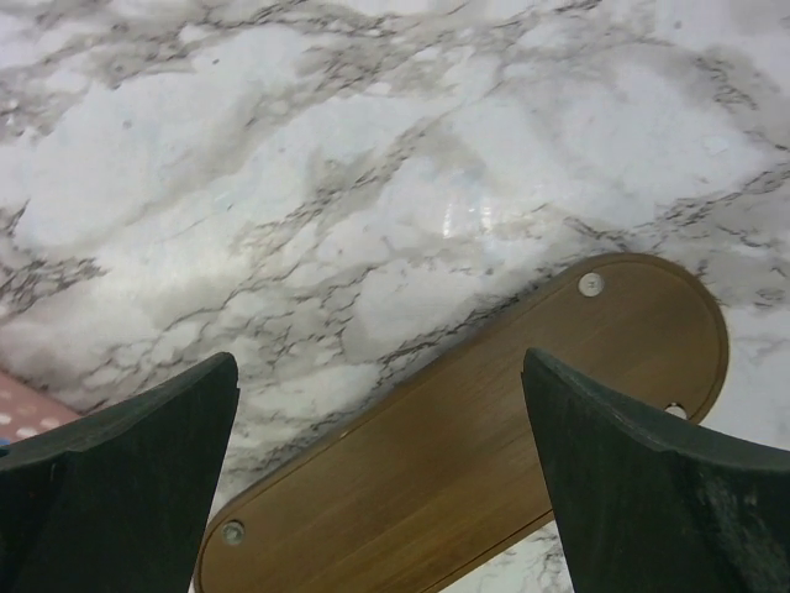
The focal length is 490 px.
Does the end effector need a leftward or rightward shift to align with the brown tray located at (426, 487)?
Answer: Right.
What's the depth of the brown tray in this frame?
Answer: 24.7 centimeters.
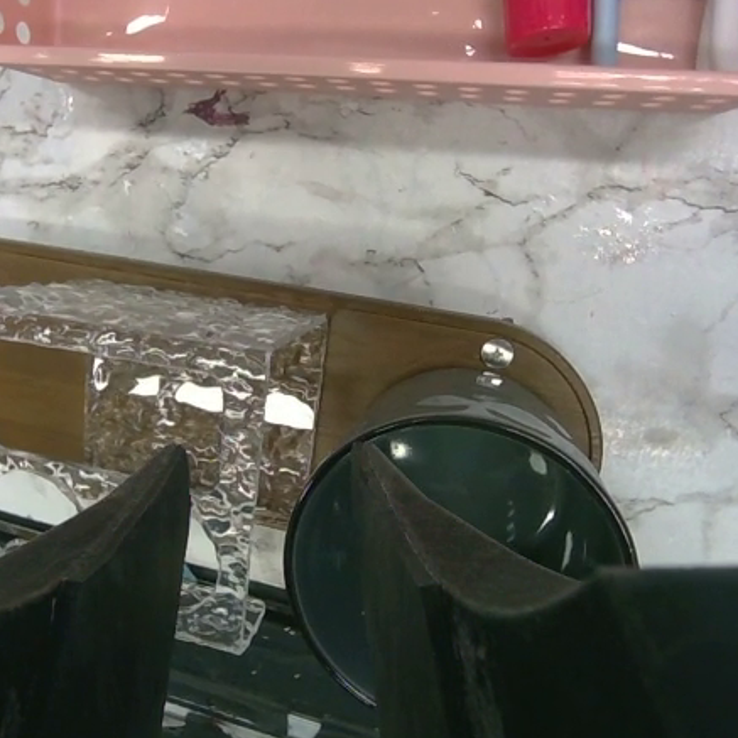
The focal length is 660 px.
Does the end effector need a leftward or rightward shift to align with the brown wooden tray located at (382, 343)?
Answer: Right.
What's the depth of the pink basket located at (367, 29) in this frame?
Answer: 25.3 centimeters.
